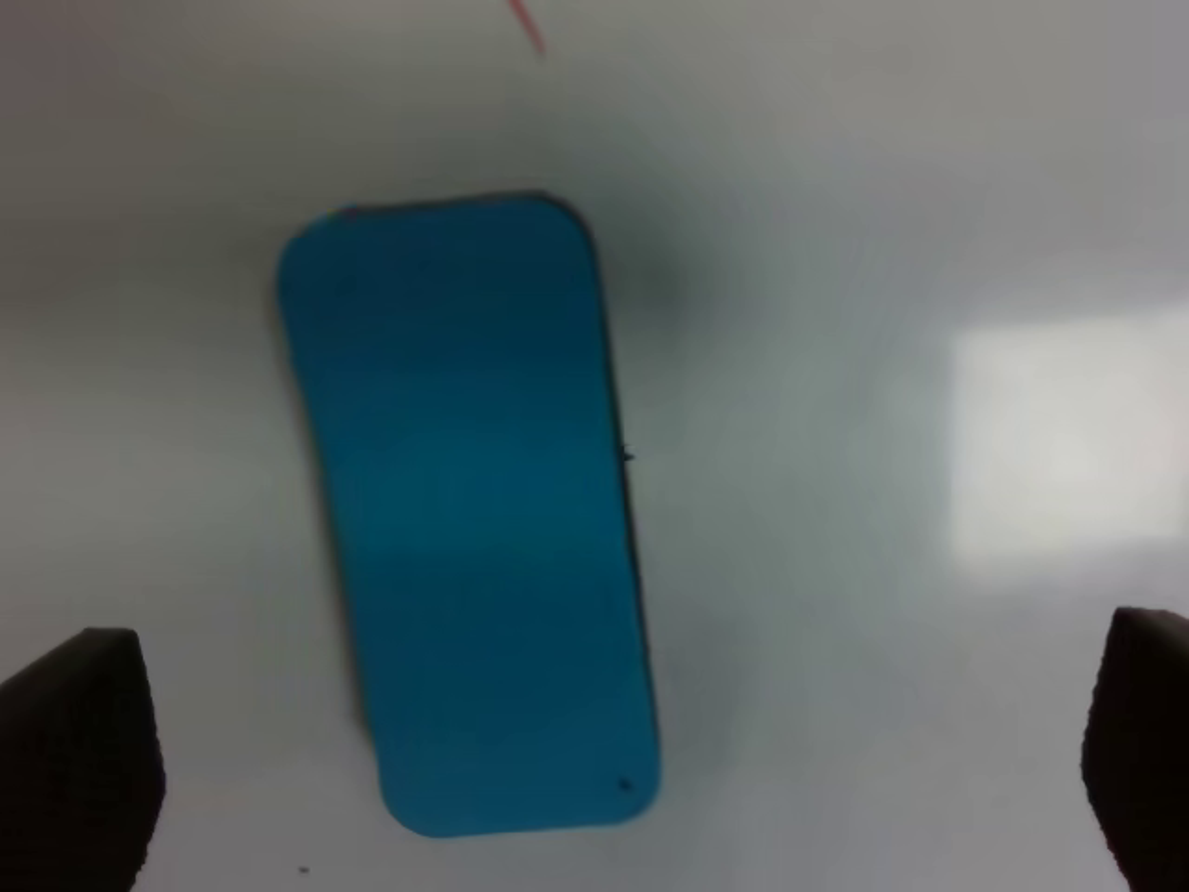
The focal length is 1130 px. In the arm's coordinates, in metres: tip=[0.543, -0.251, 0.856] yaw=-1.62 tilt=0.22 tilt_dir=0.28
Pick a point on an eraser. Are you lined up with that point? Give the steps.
Eraser: at (474, 511)
Spot straight below the gripper: (629, 537)
Gap right in the picture ≈ -0.027 m
Gap up in the picture ≈ 0.004 m
Picture right, in the arm's axes = (cos(yaw), sin(yaw)) = (cos(-1.62), sin(-1.62)) = (-0.049, -0.999)
Picture up, in the arm's axes = (-sin(yaw), cos(yaw)) = (0.999, -0.049)
Move = gap right × picture right + gap up × picture up = -0.027 × (-0.049, -0.999) + 0.004 × (0.999, -0.049) = (0.005, 0.027) m
Goal = tip + move = (0.543, -0.251) + (0.005, 0.027) = (0.548, -0.224) m
Length of the move = √(0.005² + 0.027²) = 0.027 m
Lined up (within 0.02 m)? 0.027 ≥ 0.02, so no
